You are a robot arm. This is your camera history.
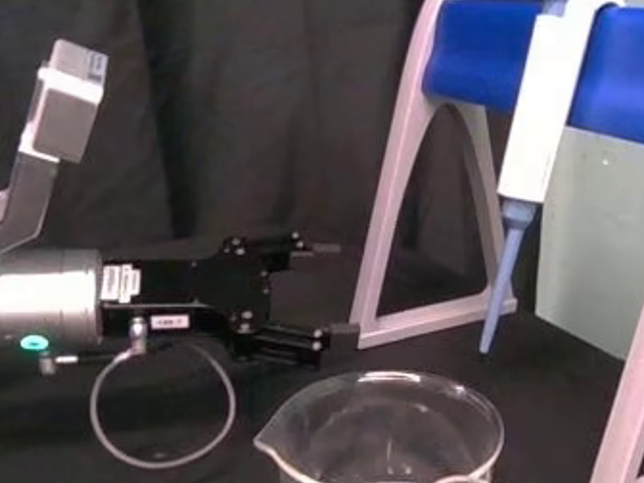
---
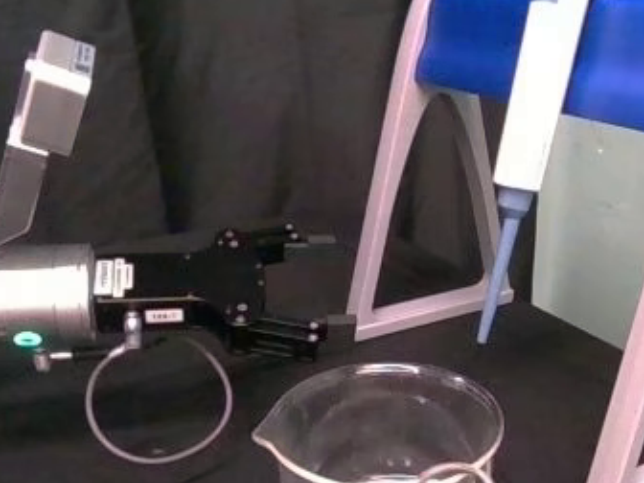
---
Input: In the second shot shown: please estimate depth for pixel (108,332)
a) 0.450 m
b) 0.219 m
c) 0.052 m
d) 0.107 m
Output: a
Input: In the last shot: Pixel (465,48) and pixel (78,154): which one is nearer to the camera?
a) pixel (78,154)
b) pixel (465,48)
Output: b
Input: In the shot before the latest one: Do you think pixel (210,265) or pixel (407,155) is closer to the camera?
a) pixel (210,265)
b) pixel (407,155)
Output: a
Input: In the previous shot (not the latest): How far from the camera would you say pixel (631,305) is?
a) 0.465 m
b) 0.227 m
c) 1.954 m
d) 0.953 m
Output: d
